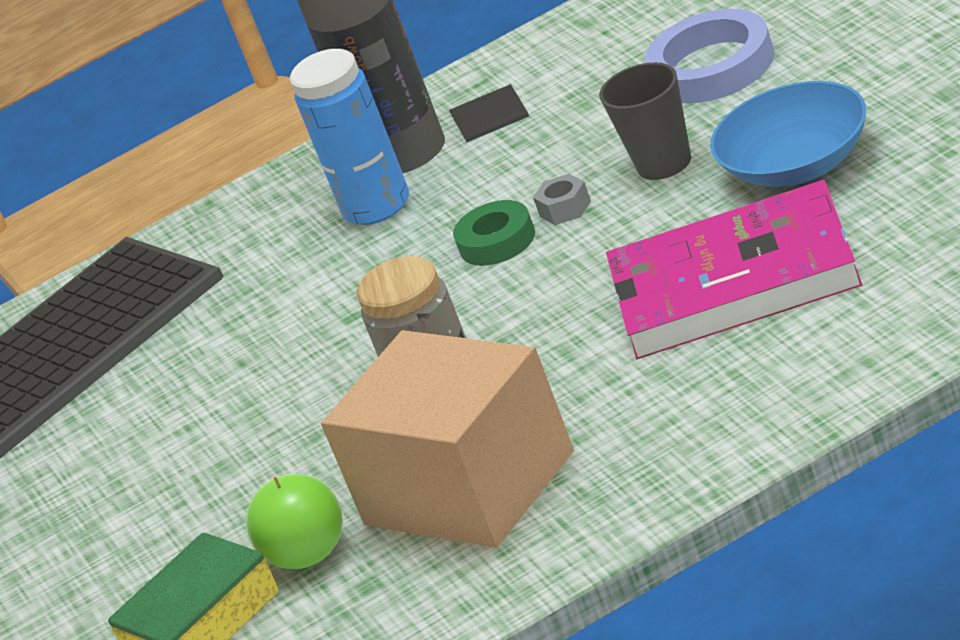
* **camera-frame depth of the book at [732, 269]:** 2.60 metres.
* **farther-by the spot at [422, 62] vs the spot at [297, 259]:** 2.20 metres.
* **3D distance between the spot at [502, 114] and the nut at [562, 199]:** 0.20 metres.
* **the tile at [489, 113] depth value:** 2.95 metres.
